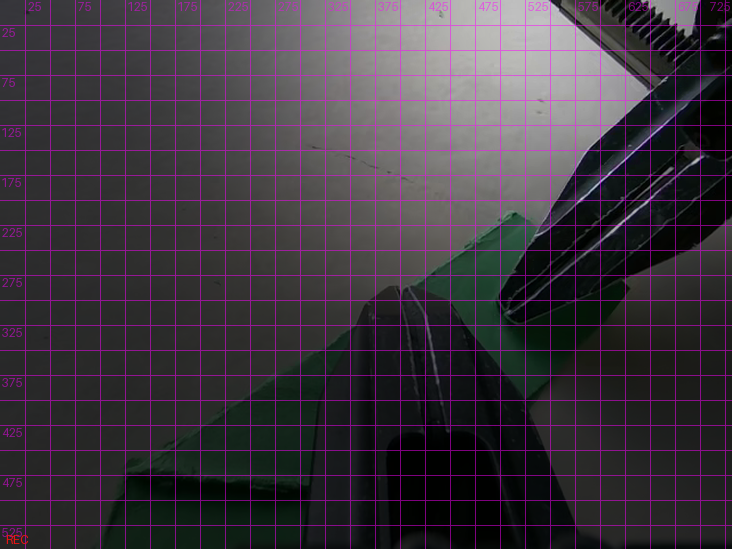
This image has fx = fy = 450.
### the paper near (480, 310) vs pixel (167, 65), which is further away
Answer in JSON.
{"answer": "pixel (167, 65)"}

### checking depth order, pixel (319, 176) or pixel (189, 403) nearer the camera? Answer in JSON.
{"answer": "pixel (189, 403)"}

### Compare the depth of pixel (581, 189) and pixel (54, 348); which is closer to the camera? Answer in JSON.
{"answer": "pixel (54, 348)"}

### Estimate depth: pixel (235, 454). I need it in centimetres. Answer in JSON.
{"answer_cm": 8.1}

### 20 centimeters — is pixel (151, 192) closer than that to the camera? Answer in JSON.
{"answer": true}

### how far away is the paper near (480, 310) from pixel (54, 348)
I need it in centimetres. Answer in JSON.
{"answer_cm": 9.1}

